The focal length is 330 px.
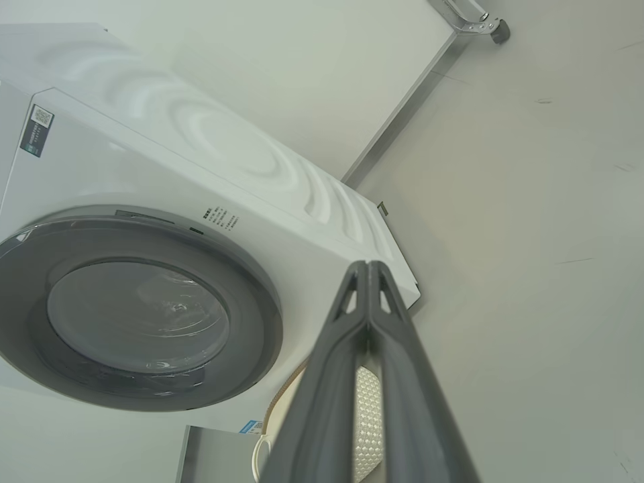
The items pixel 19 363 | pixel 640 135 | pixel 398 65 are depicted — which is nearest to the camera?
pixel 640 135

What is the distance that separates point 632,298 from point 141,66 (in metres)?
0.867

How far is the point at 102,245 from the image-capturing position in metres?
0.460

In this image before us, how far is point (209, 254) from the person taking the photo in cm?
48.2

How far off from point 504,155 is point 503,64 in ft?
1.055

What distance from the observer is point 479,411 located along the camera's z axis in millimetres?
480

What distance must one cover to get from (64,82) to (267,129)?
2.020 ft

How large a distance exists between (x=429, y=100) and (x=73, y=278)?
40.28 inches

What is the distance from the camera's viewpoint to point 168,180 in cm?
45.4

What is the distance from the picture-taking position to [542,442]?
39.2cm

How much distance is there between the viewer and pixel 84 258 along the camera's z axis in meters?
0.471

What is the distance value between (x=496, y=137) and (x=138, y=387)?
913 millimetres

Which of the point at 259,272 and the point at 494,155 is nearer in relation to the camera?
the point at 259,272

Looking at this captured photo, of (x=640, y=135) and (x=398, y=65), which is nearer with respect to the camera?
(x=640, y=135)

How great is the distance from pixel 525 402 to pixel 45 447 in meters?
1.402

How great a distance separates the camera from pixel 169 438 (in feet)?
4.399

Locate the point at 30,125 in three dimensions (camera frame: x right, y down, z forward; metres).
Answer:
(-0.329, -0.132, 0.391)

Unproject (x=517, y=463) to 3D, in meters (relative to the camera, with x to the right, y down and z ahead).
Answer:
(0.255, 0.292, 0.405)

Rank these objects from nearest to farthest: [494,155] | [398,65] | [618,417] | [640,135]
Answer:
[618,417] < [640,135] < [494,155] < [398,65]

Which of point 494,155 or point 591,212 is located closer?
point 591,212

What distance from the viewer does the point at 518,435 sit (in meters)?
0.420

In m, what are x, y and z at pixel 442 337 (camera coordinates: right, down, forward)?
(0.223, 0.179, 0.598)

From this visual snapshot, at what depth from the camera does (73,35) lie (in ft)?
1.841
